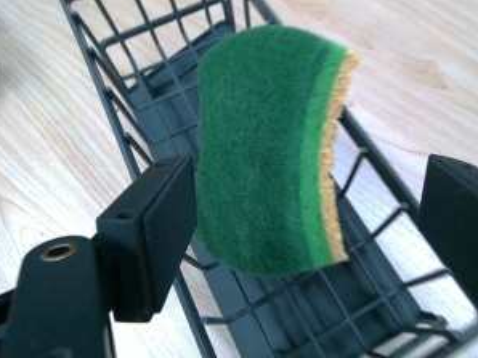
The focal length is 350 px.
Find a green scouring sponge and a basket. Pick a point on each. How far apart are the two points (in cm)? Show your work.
Green scouring sponge: at (275, 71), depth ≈ 13.4 cm
Basket: at (344, 310), depth ≈ 17.3 cm
Offset in the image plane ≈ 11.3 cm
Depth offset = 17.3 - 13.4 = 3.9 cm
Total distance = sqrt(offset in the image plane^2 + depth offset^2) = sqrt(11.3^2 + 3.9^2) = 12.0 cm
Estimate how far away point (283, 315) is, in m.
0.17
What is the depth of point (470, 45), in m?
0.29
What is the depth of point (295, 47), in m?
0.13
